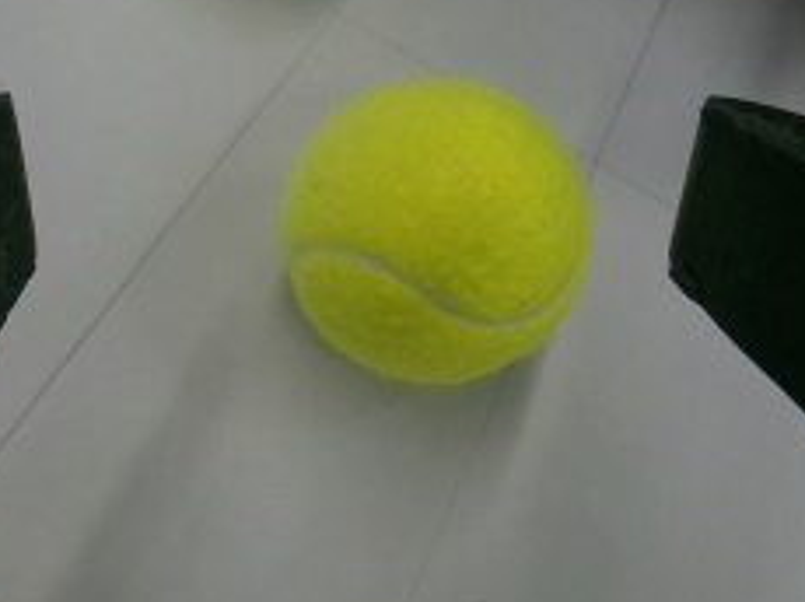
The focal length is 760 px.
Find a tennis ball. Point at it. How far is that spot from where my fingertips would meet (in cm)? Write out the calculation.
Where the fingertips would meet: pixel (337, 166), depth: about 10.8 cm
Tennis ball: pixel (435, 201), depth: about 13.8 cm
Ahead = object depth - fingertip depth = 13.8 - 10.8 = 3.0 cm
Right of the fingertips: about 1.9 cm
Down from the fingertips: about 0.5 cm
Total distance = sqrt(ahead^2 + right^2 + down^2) = sqrt(3.0^2 + 1.9^2 + 0.5^2) = 3.6 cm
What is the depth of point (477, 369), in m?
0.152
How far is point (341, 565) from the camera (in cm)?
16.3
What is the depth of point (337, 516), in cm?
16.7
